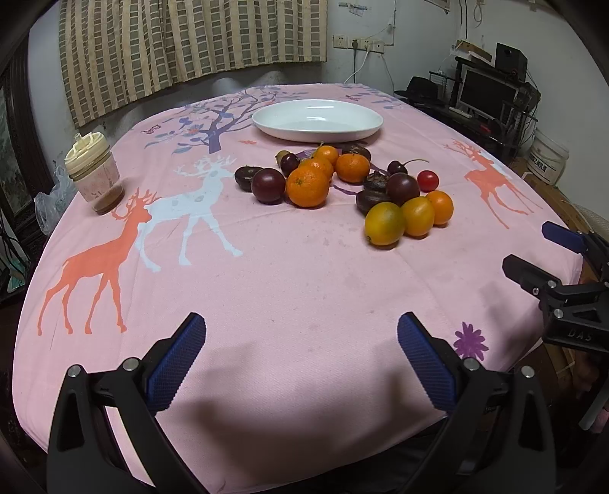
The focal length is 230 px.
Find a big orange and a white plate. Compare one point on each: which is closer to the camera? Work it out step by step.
Big orange: at (307, 186), depth: about 23.0 cm
White plate: at (303, 121), depth: about 44.6 cm
Comparison: 23.0 < 44.6
Closer: big orange
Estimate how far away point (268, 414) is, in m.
0.115
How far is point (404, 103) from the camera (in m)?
0.553
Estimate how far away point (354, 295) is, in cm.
17.4
